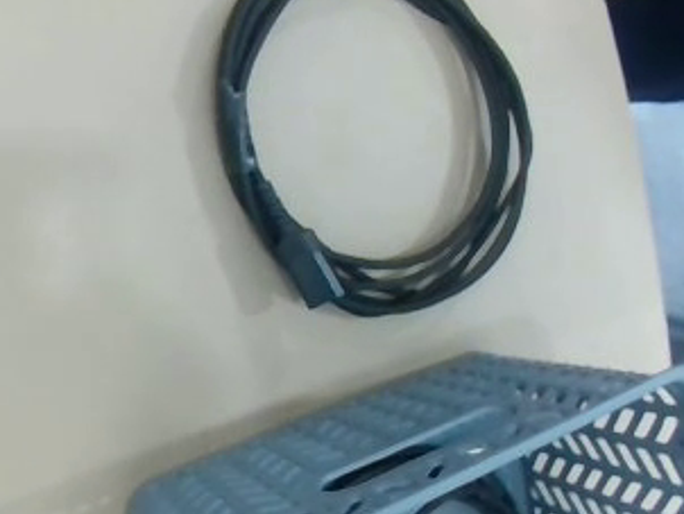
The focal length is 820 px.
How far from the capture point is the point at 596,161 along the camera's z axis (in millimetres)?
434

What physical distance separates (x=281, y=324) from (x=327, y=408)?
44 mm

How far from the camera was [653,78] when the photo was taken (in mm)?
847

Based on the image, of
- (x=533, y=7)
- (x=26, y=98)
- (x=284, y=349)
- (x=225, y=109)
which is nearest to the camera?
(x=26, y=98)

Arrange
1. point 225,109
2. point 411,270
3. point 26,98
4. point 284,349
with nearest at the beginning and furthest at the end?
1. point 26,98
2. point 225,109
3. point 284,349
4. point 411,270

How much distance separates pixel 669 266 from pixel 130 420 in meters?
1.58

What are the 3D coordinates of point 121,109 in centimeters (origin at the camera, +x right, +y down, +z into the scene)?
(-8.7, -6.0, 31.8)

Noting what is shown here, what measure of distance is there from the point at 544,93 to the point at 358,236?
132mm

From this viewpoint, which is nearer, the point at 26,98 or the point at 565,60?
the point at 26,98

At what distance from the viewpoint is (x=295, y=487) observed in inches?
11.08

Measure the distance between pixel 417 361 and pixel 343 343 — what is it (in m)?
0.04

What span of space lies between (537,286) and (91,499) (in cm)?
24.2

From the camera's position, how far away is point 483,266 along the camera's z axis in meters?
0.39

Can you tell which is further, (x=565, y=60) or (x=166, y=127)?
(x=565, y=60)

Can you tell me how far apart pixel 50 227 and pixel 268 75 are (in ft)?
0.37

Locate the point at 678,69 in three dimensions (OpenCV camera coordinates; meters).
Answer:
(0.351, -0.198, 0.798)

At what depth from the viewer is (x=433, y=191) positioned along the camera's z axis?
15.20 inches

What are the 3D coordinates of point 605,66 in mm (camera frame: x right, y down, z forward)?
(147, -106, 435)

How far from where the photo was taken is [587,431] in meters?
0.37

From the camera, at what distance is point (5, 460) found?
0.30 m

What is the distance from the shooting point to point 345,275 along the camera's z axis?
0.36m

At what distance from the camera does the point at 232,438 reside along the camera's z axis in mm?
346
